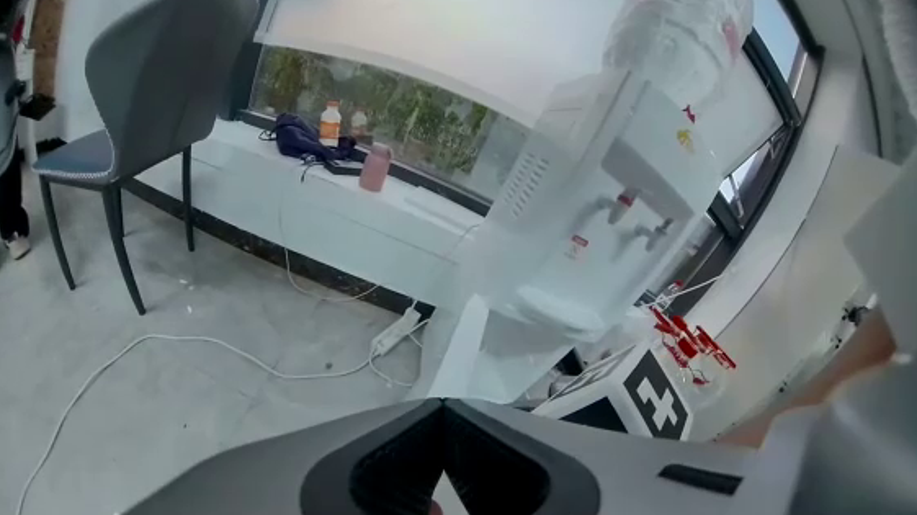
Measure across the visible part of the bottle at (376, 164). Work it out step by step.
Real size ≈ 14.5 cm
Edges: (368, 190), (384, 143)
Size in pixels = sqrt((384 - 368)^2 + (190 - 143)^2) = 50 px
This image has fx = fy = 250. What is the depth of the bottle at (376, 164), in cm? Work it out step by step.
Depth = focal length * real size / size in pixels = 250 * 14.5 / 50 = 72.5 cm
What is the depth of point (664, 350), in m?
0.554
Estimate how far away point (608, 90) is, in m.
0.262
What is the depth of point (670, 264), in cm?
121.1
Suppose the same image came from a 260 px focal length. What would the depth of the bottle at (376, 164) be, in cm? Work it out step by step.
Depth = focal length * real size / size in pixels = 260 * 14.5 / 50 = 75.4 cm
